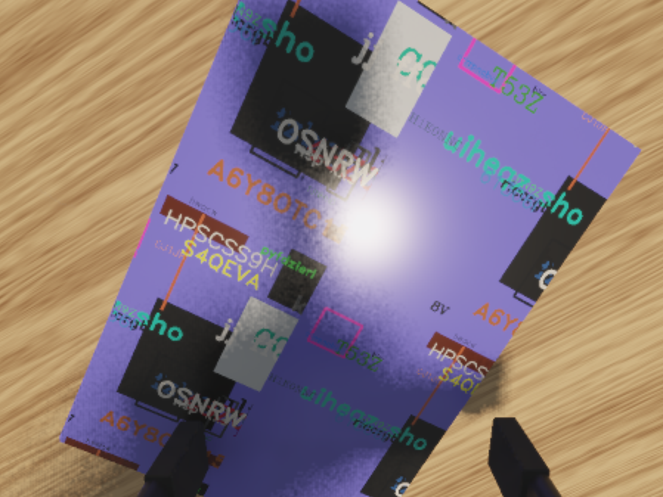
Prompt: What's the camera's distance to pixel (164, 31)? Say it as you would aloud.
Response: fourteen centimetres

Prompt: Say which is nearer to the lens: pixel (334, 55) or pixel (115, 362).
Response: pixel (334, 55)

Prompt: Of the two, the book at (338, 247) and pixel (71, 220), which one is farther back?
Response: pixel (71, 220)

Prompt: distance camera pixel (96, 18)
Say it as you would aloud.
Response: fourteen centimetres

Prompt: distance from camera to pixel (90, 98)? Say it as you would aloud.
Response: fifteen centimetres

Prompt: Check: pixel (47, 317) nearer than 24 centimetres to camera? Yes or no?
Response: yes

